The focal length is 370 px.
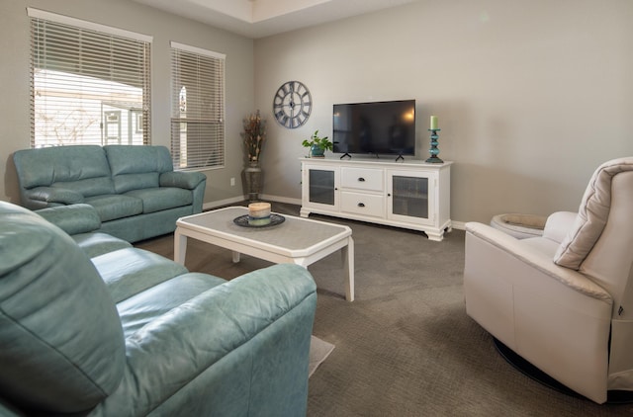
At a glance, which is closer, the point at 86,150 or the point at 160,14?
the point at 86,150

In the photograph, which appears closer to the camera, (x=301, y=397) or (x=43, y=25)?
(x=301, y=397)

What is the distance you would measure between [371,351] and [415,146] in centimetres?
304

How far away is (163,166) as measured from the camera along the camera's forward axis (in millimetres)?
4363

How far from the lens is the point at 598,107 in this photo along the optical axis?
3.33 meters

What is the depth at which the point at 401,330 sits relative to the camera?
203 cm

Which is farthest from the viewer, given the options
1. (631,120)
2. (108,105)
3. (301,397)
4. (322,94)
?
(322,94)

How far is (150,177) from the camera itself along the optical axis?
4168 millimetres

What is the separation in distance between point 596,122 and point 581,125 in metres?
0.12

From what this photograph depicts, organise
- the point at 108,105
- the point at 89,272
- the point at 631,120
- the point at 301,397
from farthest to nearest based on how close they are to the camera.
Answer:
1. the point at 108,105
2. the point at 631,120
3. the point at 301,397
4. the point at 89,272

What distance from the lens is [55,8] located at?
3666 mm

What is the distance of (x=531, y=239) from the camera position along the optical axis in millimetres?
2236

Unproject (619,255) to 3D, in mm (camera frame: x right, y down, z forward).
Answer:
(1044, 162, 1284)

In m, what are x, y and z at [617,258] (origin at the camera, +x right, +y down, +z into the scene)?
(1.04, 0.17, 1.29)

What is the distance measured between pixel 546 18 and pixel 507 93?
717 mm

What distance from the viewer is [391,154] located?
434 centimetres

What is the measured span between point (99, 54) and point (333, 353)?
4.06m

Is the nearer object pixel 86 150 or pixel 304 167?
pixel 86 150

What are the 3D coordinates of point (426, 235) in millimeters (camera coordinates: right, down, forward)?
(1156, 285, 3910)

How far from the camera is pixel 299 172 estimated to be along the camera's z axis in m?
5.57

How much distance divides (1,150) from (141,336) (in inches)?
149

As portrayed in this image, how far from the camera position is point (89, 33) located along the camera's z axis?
3941 mm

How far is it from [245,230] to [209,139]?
135 inches
